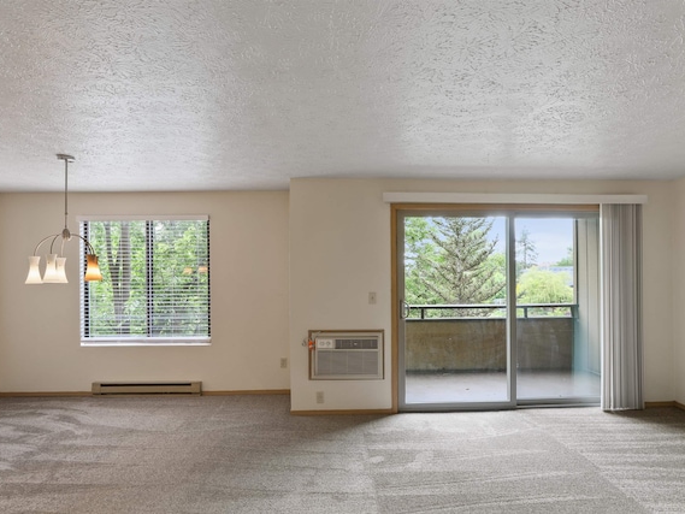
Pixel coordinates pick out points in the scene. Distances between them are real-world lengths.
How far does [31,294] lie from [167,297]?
1.61 meters

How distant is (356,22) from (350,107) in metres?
0.86

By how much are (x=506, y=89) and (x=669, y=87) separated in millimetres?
806

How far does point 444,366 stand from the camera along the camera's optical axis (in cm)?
466

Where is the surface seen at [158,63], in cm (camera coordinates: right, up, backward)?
(-78, 82, -189)

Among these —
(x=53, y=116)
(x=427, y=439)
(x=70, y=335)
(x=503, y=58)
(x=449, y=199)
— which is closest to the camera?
(x=503, y=58)

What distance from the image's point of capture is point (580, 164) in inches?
153

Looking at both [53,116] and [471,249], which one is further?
[471,249]

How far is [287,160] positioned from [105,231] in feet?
9.73

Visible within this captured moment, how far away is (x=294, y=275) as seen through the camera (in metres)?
4.52

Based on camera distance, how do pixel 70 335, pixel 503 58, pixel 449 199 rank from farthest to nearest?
pixel 70 335
pixel 449 199
pixel 503 58

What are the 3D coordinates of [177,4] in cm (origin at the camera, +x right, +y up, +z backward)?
(-55, 84, -147)

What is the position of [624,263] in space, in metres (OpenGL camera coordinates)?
(2.96, -0.06, -4.61)

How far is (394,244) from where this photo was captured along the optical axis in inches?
181

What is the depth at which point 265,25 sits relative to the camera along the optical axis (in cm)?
160

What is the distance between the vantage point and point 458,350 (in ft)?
15.3

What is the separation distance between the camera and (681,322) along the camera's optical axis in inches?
181

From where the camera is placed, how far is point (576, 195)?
456 centimetres

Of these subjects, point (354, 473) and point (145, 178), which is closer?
point (354, 473)

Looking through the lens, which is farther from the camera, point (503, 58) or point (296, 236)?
point (296, 236)

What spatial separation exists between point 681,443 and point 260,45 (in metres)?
4.44

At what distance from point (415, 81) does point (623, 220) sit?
3.66 meters

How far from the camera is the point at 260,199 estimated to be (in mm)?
5376
